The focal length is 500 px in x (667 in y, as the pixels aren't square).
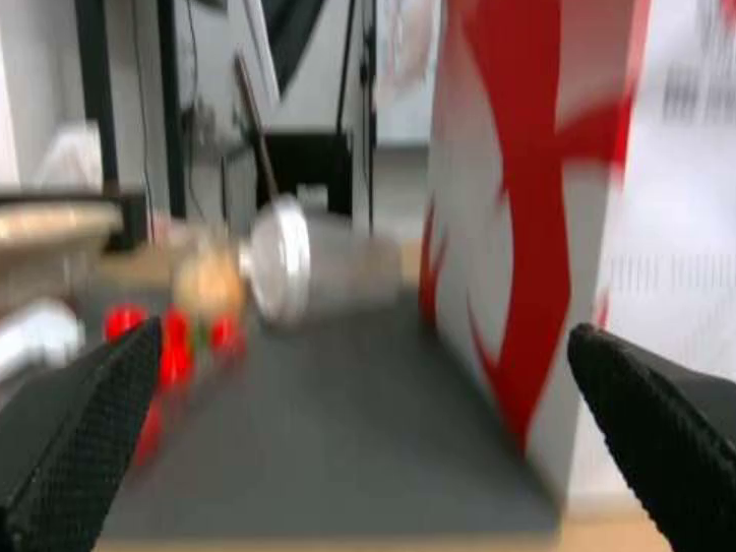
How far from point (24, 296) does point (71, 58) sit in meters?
0.609

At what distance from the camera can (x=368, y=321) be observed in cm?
54.0

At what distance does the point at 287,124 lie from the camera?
268.1cm

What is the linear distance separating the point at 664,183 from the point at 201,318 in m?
0.384

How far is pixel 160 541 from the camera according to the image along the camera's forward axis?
0.247 meters

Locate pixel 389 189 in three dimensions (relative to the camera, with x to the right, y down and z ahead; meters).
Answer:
(0.114, -0.358, 2.801)

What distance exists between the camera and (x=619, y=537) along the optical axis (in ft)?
0.866

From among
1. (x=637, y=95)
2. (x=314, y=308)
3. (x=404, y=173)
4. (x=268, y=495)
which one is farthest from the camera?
(x=404, y=173)

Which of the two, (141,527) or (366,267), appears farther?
(366,267)

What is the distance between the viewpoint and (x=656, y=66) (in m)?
0.223

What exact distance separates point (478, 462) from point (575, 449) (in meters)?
0.071

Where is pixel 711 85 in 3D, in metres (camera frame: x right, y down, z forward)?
(0.147, -0.061, 0.230)

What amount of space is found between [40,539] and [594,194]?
0.789ft

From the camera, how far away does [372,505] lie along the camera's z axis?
0.283 metres

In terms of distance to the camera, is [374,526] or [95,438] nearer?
[95,438]

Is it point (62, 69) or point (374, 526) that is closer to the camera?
point (374, 526)

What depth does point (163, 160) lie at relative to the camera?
137.7cm

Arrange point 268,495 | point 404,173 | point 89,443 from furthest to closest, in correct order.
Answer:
point 404,173 → point 268,495 → point 89,443

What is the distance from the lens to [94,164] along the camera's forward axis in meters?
0.741

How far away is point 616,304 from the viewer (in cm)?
24.0

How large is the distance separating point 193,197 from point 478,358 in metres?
1.546

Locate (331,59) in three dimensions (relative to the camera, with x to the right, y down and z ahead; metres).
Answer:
(-0.197, -0.850, 2.629)
